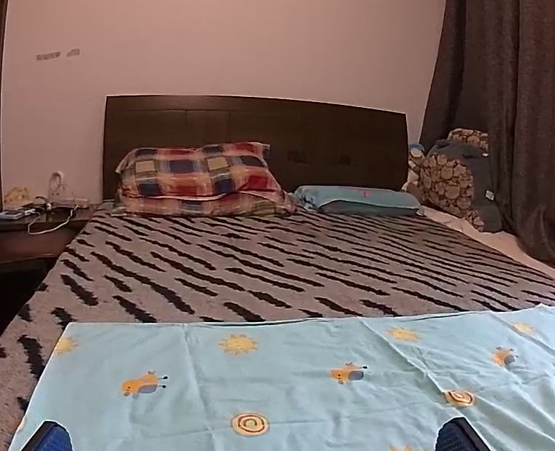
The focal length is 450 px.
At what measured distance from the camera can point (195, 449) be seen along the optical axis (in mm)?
422

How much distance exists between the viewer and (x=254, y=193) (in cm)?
174.6

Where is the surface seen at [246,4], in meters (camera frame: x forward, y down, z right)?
(2.004, -1.090, -0.135)

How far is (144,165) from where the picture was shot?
1745 mm

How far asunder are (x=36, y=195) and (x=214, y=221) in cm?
97.5

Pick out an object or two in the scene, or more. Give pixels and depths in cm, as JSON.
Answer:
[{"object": "blue pillow", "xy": [359, 199], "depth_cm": 188.3}, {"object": "curtain", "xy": [526, 70], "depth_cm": 152.9}, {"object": "grey blanket", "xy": [227, 267], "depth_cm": 111.3}, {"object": "headboard", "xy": [254, 135], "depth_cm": 207.0}, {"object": "plaid pillow", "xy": [202, 179], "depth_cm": 173.2}]

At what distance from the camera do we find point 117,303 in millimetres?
815

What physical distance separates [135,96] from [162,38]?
314 mm

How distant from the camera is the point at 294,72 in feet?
6.949

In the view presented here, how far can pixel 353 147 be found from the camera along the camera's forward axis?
2.184m

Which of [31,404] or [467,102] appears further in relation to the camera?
[467,102]

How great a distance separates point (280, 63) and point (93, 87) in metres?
0.887

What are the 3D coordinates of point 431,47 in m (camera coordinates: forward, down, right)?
(2.230, -0.996, 0.834)

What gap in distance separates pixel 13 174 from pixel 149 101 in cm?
74.4

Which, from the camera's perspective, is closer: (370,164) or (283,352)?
(283,352)

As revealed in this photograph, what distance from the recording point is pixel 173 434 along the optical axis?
0.446m

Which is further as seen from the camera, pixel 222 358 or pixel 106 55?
pixel 106 55

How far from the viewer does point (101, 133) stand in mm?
1964
